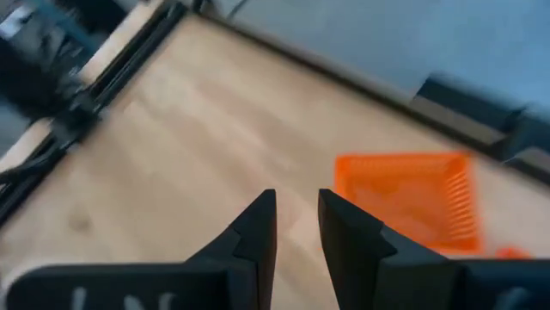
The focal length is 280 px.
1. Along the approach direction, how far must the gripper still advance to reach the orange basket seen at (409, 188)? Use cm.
24.2 cm along the approach axis.
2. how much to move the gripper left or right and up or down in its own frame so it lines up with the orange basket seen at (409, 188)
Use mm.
The in-plane displacement from the gripper axis to the orange basket seen at (409, 188) amounts to 170 mm right and 118 mm down.
